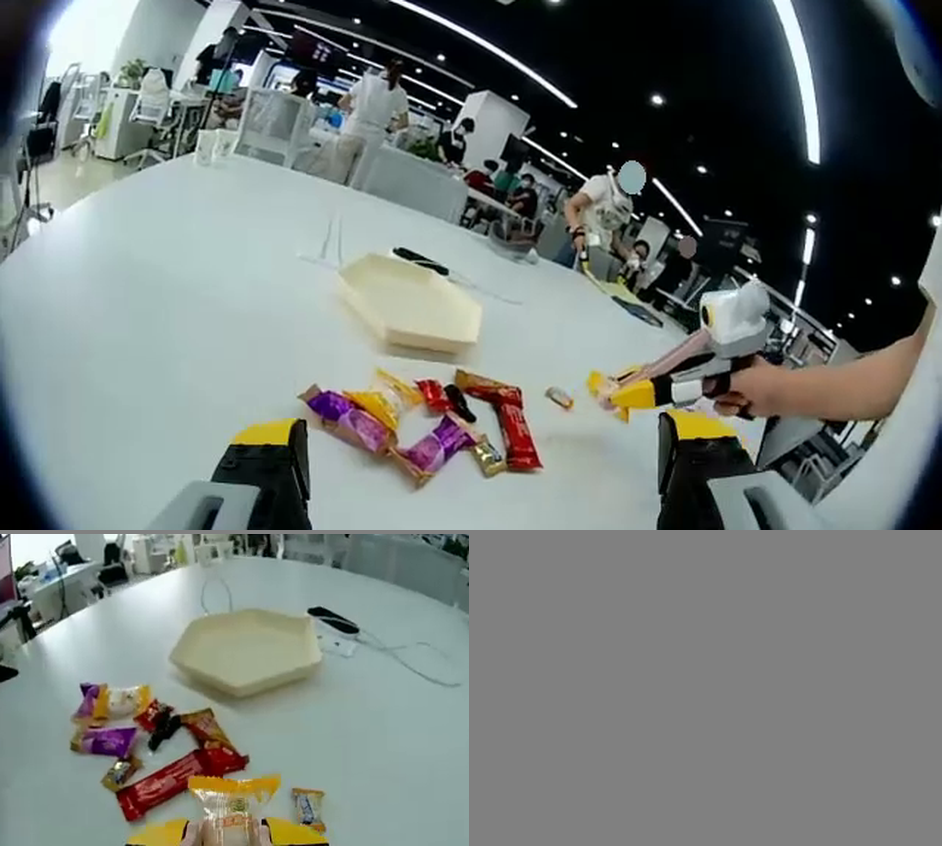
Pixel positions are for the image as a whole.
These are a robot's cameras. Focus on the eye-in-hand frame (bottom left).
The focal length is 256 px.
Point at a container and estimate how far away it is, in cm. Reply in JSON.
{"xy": [247, 650], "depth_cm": 37.8}
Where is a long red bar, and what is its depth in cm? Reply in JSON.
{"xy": [176, 776], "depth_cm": 21.6}
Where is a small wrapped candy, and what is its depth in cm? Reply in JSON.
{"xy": [309, 806], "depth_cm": 19.2}
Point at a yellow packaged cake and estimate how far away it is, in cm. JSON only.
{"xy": [228, 827], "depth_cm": 10.8}
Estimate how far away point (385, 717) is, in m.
0.26
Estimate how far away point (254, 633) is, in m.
0.41
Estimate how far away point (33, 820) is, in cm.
18.9
